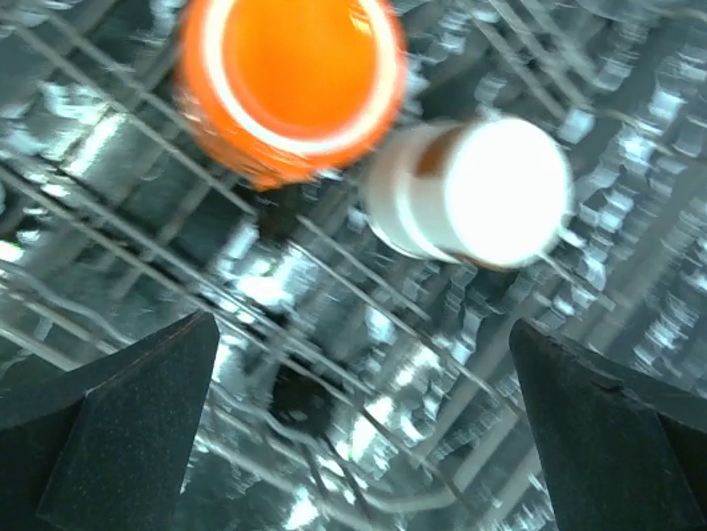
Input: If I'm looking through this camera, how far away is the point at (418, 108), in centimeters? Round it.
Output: 31 cm
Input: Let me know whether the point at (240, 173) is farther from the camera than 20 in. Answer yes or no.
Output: no
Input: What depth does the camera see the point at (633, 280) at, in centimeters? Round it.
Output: 39 cm
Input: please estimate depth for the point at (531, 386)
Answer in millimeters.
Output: 135 mm
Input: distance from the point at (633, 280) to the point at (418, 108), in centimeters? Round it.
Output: 22 cm
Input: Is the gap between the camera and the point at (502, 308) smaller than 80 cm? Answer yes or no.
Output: yes
